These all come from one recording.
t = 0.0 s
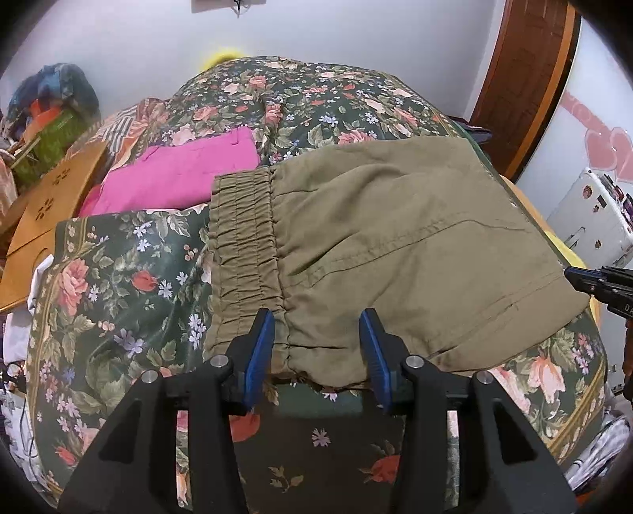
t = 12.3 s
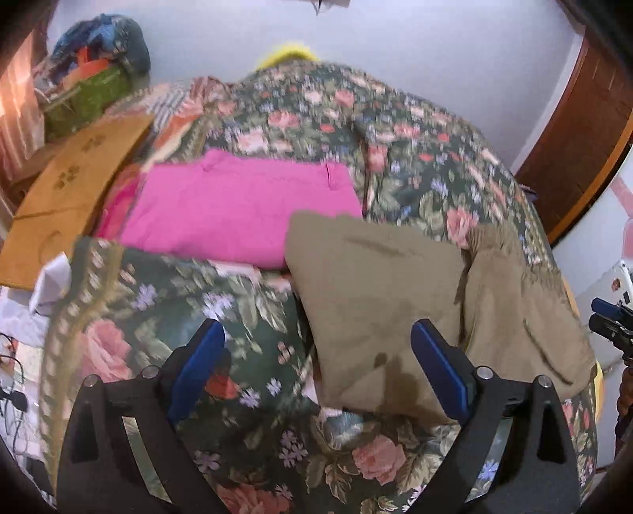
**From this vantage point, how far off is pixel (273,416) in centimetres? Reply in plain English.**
Roughly 13.5 cm.

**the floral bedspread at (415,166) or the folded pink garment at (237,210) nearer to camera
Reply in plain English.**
Should be the folded pink garment.

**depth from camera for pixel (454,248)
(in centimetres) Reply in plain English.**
Approximately 22.3 cm.

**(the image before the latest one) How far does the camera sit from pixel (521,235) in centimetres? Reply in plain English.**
About 15.4 cm.

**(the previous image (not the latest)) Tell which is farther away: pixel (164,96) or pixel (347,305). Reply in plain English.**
Probably pixel (164,96).

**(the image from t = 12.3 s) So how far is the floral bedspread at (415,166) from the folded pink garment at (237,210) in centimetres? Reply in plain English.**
23.7 cm

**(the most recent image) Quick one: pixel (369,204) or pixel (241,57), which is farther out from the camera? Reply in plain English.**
Pixel (241,57), by depth.

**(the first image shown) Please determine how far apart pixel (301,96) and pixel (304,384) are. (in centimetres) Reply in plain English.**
My estimate is 42.2 cm.

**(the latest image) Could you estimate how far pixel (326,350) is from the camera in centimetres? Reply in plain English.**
Roughly 13.8 cm from the viewpoint.

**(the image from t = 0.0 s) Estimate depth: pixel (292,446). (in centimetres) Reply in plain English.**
Somewhere near 9.5 cm.

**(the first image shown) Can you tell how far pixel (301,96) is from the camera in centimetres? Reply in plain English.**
35.8 cm, roughly.

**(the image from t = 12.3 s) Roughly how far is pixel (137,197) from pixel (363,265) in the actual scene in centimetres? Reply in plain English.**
Somewhere around 28.5 cm.

